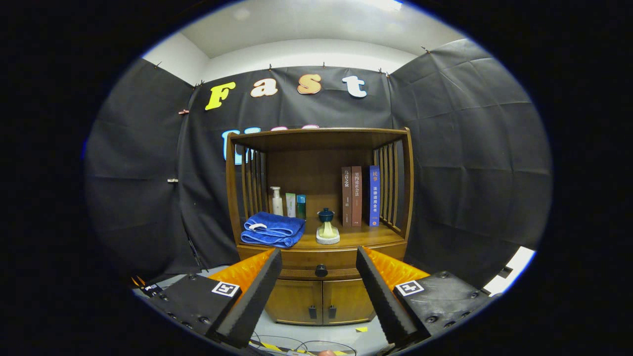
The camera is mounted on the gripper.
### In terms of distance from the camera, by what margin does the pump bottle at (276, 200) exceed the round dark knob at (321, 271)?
29.3 cm.

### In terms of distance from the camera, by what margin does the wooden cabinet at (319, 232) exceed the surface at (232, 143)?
7.0 cm.

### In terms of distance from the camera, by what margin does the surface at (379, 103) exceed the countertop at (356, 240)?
66.8 cm.

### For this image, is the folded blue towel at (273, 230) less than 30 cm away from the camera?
No.

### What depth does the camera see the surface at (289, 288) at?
42.4 cm.

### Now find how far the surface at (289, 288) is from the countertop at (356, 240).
29.6 cm.

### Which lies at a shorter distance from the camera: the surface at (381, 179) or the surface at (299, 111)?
The surface at (381, 179).

